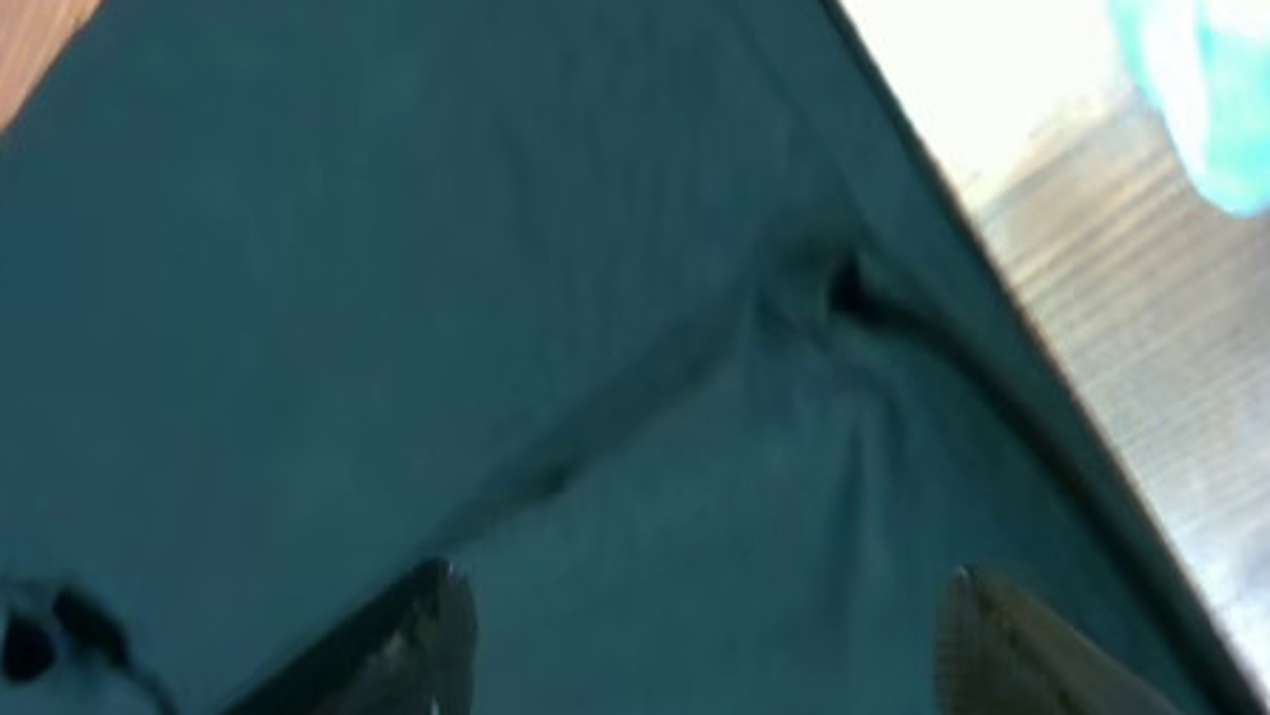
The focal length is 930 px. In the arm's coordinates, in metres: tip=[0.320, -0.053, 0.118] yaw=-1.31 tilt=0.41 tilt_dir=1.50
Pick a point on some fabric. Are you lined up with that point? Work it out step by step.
Fabric: at (445, 257)
Where the gripper would land: (920, 274)
Error right in the image ≈ -0.134 m
Error up in the image ≈ -0.012 m
Image right, in the arm's axes = (cos(yaw), sin(yaw)) = (cos(-1.31), sin(-1.31)) = (0.258, -0.966)
Image up, in the arm's axes = (-sin(yaw), cos(yaw)) = (0.966, 0.258)
Move = error right × image right + error up × image up = -0.134 × (0.258, -0.966) + (-0.012) × (0.966, 0.258) = (-0.046, 0.126) m
Target = tip + move = (0.320, -0.053) + (-0.046, 0.126) = (0.274, 0.073) m
Distance to move = √((-0.046)² + 0.126²) = 0.134 m
Lined up (within 0.02 m)? 0.134 ≥ 0.02, so no
